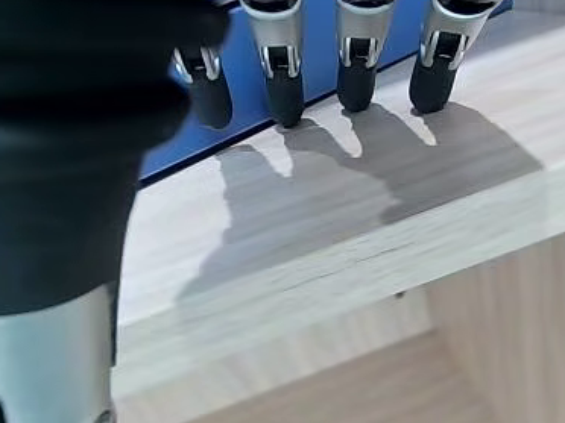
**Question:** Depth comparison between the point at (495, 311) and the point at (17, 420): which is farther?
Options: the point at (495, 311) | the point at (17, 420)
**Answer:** the point at (495, 311)

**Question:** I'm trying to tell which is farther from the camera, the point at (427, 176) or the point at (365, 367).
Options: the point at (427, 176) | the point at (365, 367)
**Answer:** the point at (365, 367)

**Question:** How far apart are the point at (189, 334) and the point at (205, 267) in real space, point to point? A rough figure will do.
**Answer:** 0.02 m.

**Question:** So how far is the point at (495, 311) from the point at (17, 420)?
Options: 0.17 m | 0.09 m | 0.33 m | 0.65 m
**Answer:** 0.33 m

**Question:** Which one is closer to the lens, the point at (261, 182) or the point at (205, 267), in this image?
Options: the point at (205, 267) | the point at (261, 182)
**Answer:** the point at (205, 267)

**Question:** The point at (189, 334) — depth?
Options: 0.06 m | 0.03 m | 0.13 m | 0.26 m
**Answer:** 0.13 m

